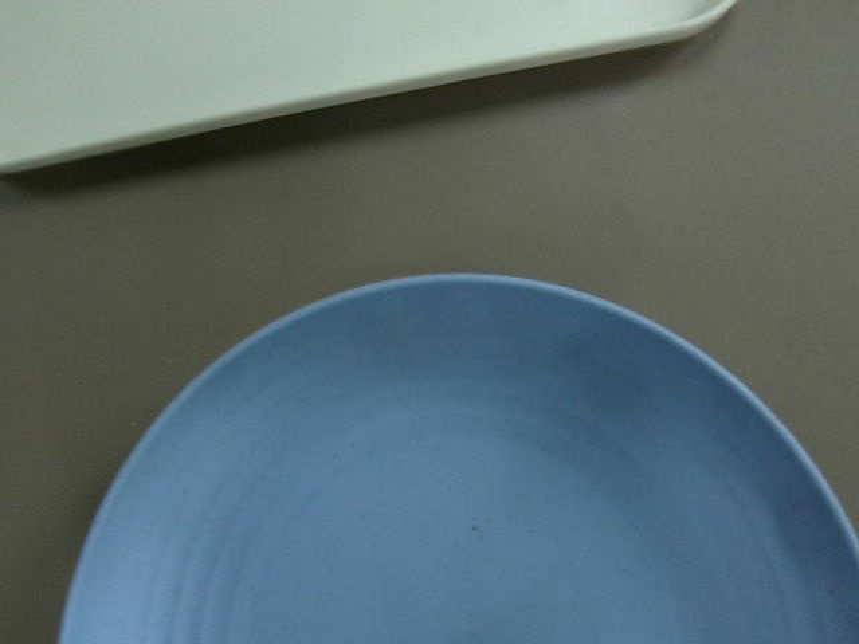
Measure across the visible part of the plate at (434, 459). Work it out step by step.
True size ≈ 18.6 cm
Edge pixels: (129, 459), (808, 459)
Size in pixels = 808 − 129 = 679 px
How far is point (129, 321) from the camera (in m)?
0.218
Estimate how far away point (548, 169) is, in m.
0.215
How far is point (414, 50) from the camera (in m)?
0.225
